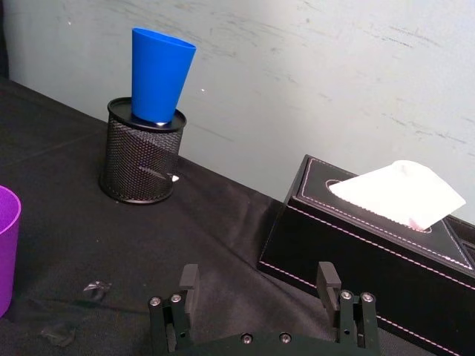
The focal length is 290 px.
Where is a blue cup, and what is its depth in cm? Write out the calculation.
Position in the image: (158, 74)
Endpoints: (131, 71), (183, 86)
Size in pixels = √((183 - 131)² + (86 - 71)²) = 54 px
True size ≈ 5.2 cm
Depth = focal length · true size / size in pixels = 290 · 5.2 / 54 = 27.9 cm
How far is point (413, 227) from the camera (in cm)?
29.1
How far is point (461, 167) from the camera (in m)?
0.562
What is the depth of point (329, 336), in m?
0.259
